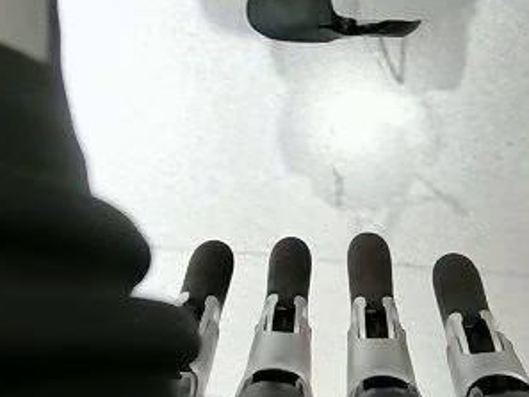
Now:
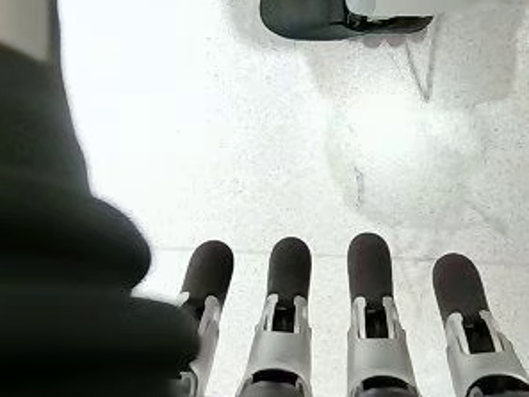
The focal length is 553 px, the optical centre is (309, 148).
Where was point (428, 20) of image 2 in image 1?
[415, 25]
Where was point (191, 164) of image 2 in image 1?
[168, 162]
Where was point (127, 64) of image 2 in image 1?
[104, 56]
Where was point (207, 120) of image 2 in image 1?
[187, 117]
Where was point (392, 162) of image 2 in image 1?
[373, 168]
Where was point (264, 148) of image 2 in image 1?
[244, 148]
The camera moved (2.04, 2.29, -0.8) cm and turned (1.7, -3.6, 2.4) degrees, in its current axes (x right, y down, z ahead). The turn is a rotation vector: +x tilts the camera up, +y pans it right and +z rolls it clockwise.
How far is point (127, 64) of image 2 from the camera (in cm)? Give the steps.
Match in image 1: (104, 56)
Lens distortion: small
Corrected for the turn = (104, 56) rotated by (-1.7, 3.6, -2.4) degrees = (140, 82)
Parallax in y = 82 - 64 = 18 px
Pixels from centre = 82 - 148 = -66 px
Depth = (focal length × move down - pixels from centre × move ahead) / parallax = (553 × 2.29 - (-66) × (-0.8)) / 18 = (1266.37 - 52.8) / 18 = 1213.57 / 18 = 67.4 cm
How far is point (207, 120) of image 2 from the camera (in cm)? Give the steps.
Match in image 1: (187, 117)
Lens distortion: small
Corrected for the turn = (187, 117) rotated by (-1.7, 3.6, -2.4) degrees = (222, 138)
Parallax in y = 138 - 120 = 18 px
Pixels from centre = 138 - 148 = -10 px
Depth = (focal length × move down - pixels from centre × move ahead) / parallax = (553 × 2.29 - (-10) × (-0.8)) / 18 = (1266.37 - 8) / 18 = 1258.37 / 18 = 69.9 cm
